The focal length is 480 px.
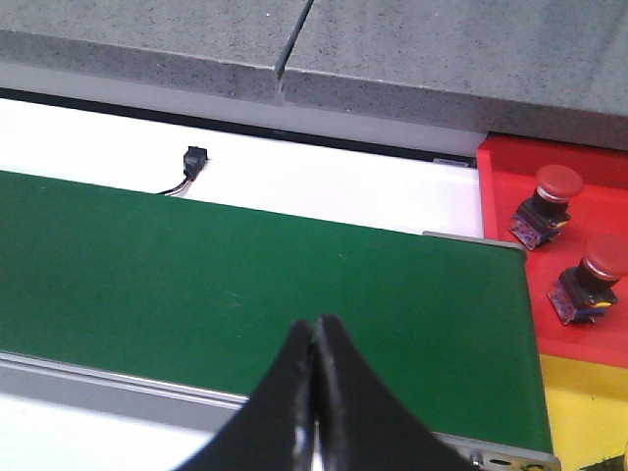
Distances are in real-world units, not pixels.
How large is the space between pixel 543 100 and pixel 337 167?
0.208m

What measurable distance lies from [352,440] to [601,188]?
540 millimetres

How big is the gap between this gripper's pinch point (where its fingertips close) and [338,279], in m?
0.224

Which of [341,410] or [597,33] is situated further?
[597,33]

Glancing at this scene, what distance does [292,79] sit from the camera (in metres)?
0.483

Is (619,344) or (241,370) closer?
(241,370)

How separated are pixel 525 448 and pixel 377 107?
1.088 feet

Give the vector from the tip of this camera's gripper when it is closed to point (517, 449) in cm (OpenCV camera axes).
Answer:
(11.1, 9.2, 15.2)

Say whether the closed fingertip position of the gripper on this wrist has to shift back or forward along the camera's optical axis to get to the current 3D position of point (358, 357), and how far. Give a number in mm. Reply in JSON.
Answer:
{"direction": "back", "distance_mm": 23}

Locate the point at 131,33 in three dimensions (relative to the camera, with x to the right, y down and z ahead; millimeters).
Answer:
(-187, -199, 509)

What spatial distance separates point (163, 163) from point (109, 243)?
185mm

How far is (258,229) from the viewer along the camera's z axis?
14.45 inches

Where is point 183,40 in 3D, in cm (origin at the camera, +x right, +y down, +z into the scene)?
(-13.3, -19.0, 50.4)

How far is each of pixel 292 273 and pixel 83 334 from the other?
0.457 feet

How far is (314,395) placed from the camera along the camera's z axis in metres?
0.090

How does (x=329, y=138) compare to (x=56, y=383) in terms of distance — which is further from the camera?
(x=329, y=138)

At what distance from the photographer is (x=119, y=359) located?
297 mm

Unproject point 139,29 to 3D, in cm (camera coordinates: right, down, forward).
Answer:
(-18.1, -20.5, 51.5)

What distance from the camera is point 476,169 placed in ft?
1.744

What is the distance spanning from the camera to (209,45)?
500mm

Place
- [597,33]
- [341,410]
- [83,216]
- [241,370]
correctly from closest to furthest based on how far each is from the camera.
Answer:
[341,410] < [241,370] < [83,216] < [597,33]

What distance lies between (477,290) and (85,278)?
0.271m

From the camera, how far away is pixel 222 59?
1.587 ft

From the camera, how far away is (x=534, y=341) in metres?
0.316

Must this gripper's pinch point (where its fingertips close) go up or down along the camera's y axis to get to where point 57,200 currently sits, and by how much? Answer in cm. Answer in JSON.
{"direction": "up", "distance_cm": 5.0}

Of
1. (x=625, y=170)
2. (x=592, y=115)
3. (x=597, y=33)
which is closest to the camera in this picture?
(x=592, y=115)

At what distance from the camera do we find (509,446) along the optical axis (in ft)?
0.885
